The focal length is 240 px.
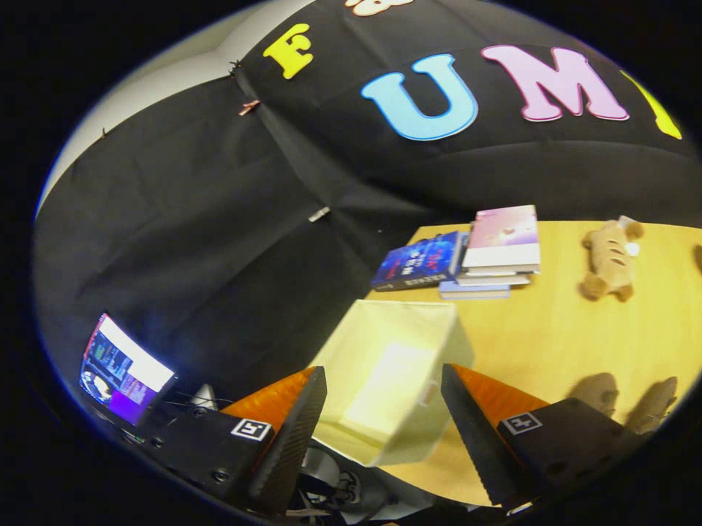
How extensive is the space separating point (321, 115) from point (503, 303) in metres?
0.96

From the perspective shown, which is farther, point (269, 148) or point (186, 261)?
point (269, 148)

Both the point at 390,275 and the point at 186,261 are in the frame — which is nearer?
the point at 390,275

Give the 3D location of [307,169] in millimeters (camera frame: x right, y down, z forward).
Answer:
(-214, -495, 1032)

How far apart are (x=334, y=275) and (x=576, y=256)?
0.95 meters

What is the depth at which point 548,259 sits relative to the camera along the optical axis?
1.401ft

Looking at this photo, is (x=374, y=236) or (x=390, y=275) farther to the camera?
(x=374, y=236)

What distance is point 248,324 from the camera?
0.92 meters

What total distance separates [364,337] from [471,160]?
641 mm

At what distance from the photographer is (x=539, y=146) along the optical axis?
418 millimetres

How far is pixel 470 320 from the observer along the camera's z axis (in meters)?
0.44

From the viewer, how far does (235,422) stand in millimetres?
65

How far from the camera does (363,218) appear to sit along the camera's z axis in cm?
109.0

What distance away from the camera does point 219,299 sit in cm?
87.9

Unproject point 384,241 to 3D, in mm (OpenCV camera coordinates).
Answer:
(155, -118, 1124)

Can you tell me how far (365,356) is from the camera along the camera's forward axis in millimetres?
438

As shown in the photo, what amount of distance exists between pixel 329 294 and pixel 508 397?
103.2 centimetres

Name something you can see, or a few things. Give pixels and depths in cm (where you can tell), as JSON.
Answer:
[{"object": "lit screen", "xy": [122, 369]}, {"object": "wooden table", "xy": [568, 336], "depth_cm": 26.6}, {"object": "pale cream fabric storage box", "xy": [386, 380], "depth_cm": 42.5}, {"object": "tan plush toy", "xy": [610, 260]}]
